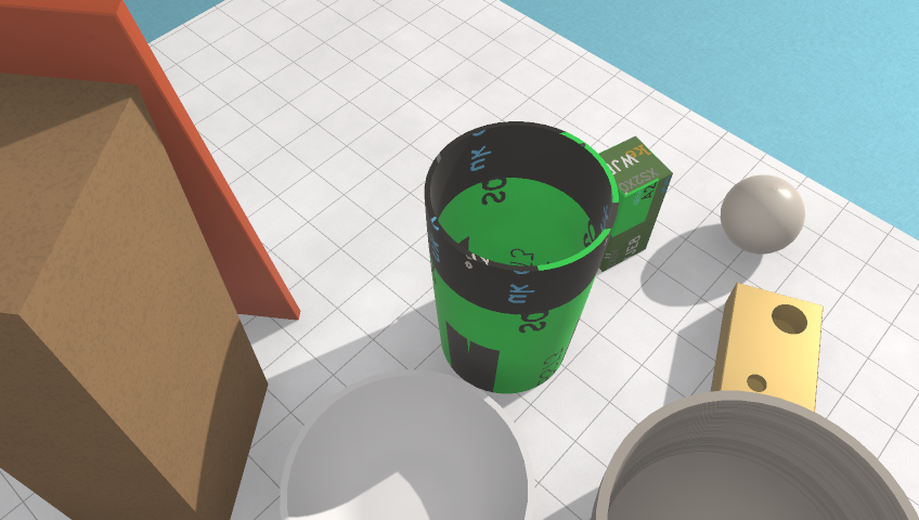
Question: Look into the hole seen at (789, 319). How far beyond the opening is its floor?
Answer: 15 mm

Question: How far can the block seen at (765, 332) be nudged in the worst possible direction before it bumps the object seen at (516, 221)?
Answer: 72 mm

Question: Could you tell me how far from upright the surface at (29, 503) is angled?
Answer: 90 degrees

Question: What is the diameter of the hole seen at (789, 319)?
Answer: 17 mm

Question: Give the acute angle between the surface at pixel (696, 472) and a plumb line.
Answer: 90 degrees

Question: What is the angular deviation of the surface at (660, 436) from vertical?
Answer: 4 degrees

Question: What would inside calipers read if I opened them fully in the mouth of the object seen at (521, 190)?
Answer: 71 mm

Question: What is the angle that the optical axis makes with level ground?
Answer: 55 degrees

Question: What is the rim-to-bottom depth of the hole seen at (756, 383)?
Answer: 5 mm

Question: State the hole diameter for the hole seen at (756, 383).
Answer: 9 mm

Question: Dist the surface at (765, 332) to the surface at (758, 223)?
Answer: 59 mm

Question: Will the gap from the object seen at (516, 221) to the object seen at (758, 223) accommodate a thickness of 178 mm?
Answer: No

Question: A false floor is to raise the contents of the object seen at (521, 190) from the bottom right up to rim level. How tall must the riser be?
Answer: 109 mm

